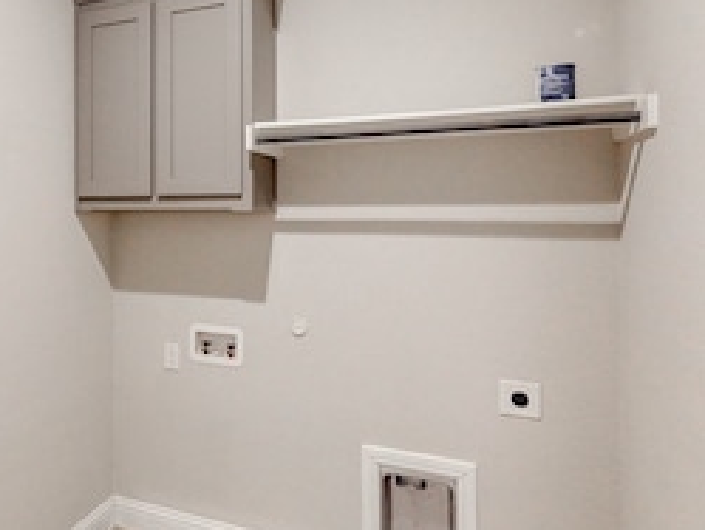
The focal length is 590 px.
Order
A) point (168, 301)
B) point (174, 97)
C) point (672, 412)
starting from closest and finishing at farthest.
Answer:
1. point (672, 412)
2. point (174, 97)
3. point (168, 301)

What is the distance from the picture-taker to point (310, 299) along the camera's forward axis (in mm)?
2246

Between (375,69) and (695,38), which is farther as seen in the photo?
(375,69)

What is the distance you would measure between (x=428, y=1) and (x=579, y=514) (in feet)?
5.61

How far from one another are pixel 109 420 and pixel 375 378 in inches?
44.7

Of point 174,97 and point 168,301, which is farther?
point 168,301

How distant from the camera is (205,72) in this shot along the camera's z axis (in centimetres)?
193

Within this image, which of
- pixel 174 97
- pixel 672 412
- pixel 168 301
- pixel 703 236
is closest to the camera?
pixel 703 236

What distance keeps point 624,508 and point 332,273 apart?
3.49 feet

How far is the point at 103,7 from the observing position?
77.6 inches

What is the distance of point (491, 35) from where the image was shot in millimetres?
2089

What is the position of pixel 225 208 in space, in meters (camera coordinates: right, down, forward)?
(-0.48, -0.20, 2.02)

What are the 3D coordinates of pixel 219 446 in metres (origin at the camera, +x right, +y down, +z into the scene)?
(-0.57, 0.71, 2.35)

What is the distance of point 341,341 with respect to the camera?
225cm

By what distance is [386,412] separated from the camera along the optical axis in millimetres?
2242

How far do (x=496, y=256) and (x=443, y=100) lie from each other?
1.79 feet

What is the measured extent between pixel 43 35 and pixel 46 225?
2.30 feet

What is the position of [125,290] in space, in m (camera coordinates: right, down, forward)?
(-0.99, 0.11, 2.36)

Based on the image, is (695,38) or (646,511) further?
(646,511)

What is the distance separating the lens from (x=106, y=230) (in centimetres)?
230

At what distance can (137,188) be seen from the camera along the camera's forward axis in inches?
79.9

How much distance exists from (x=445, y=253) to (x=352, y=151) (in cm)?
47

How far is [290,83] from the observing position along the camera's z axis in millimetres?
2196
